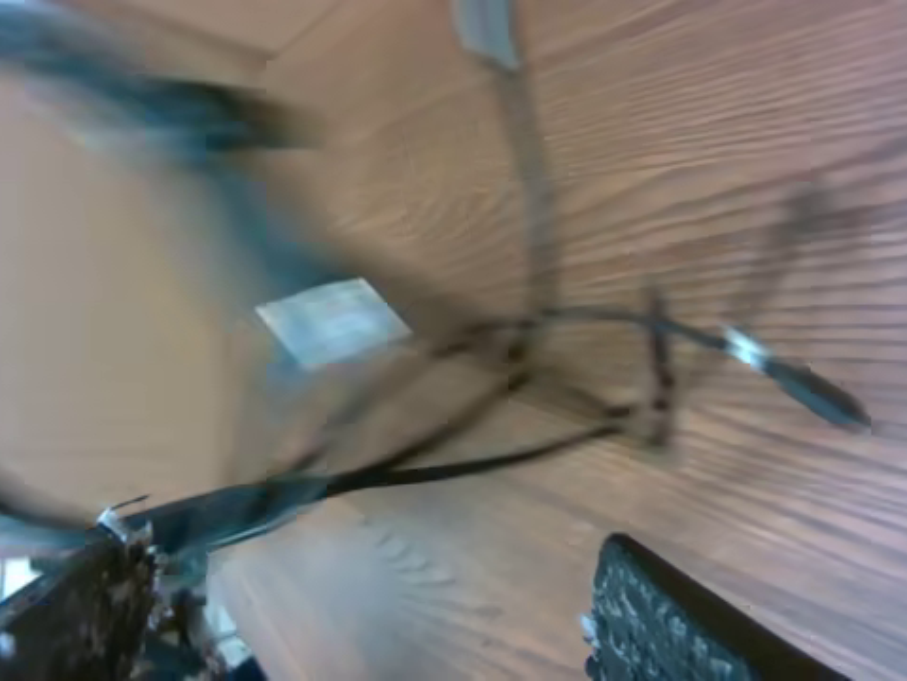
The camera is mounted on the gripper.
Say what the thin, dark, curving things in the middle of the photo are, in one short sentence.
They appear to be cables.
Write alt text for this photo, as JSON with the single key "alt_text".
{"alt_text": "A blurry close-up of dark cables on a brown wood-grain surface, with textured dark gripper fingers at the bottom edge."}
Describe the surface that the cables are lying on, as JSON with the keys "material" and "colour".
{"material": "wood or wood-look, with visible grain", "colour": "brown"}
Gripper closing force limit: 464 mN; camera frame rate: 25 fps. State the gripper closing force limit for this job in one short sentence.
The gripper closing force limit is 464 mN.
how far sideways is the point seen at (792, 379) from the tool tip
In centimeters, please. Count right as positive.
+17.5
